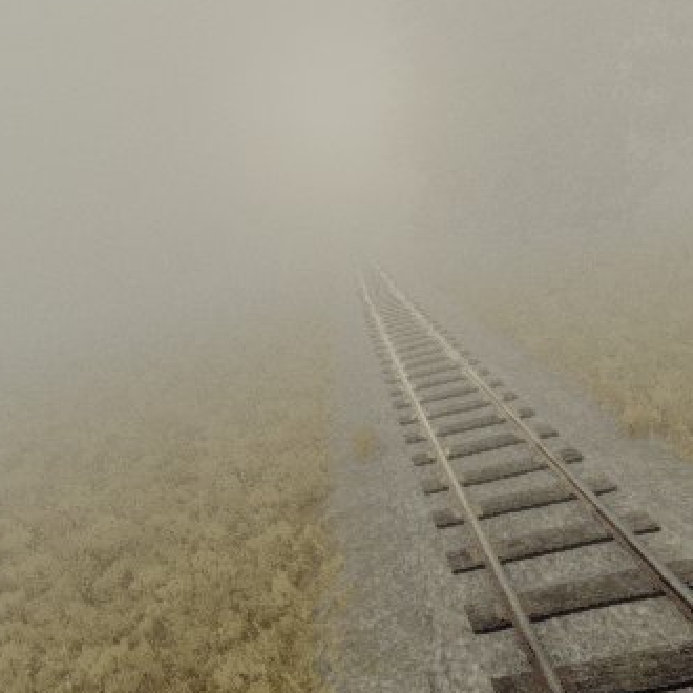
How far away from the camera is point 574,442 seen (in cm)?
1127

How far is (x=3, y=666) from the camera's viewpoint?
8733 mm

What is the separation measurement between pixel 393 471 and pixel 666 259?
19619 mm

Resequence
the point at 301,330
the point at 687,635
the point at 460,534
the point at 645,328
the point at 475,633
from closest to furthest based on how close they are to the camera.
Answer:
the point at 687,635 < the point at 475,633 < the point at 460,534 < the point at 645,328 < the point at 301,330

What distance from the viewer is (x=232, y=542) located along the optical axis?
11.6 m

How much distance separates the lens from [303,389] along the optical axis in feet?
67.5

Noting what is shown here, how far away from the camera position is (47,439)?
71.1 feet

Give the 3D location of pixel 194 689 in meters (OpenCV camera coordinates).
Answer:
(-1.89, 4.23, 8.01)

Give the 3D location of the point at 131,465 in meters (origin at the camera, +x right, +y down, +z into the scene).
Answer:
(-5.76, 3.19, 17.48)

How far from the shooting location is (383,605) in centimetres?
805

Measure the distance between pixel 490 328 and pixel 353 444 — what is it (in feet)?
35.3

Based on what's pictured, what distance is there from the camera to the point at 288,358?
2595cm

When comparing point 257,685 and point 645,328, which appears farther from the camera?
point 645,328

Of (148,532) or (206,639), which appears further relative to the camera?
(148,532)

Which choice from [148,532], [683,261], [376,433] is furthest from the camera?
[683,261]

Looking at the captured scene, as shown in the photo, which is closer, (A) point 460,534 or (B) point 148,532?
(A) point 460,534

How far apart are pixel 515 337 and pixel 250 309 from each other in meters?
31.3

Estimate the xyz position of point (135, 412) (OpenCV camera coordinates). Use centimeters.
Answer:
(-755, 240, 2345)
